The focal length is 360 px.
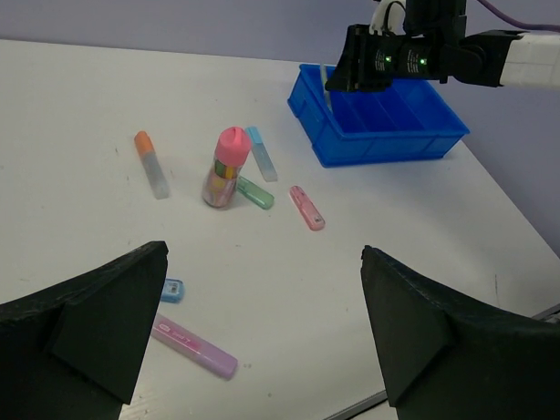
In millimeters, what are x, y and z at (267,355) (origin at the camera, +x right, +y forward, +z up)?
(-15, 428, -175)

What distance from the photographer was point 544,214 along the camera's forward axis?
78.8 centimetres

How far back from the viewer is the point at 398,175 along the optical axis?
0.722 m

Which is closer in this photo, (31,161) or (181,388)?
(181,388)

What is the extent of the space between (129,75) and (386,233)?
0.533 metres

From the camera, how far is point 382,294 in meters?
0.117

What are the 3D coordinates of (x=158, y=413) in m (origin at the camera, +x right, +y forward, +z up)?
(-0.123, 0.357, -0.206)

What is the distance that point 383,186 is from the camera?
0.687m

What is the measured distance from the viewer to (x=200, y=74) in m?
0.703

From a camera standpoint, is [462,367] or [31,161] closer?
[462,367]

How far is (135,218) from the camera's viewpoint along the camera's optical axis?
47.5cm

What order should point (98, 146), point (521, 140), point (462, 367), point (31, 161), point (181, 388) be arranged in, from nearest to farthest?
point (462, 367) < point (181, 388) < point (31, 161) < point (98, 146) < point (521, 140)

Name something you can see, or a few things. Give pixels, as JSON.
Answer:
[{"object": "short blue highlighter", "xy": [171, 289]}]

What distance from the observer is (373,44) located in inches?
20.75

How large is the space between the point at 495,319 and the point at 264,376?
38.7cm

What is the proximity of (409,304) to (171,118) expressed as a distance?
0.584 meters

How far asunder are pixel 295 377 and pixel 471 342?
401 millimetres

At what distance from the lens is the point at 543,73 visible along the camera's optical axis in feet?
1.302
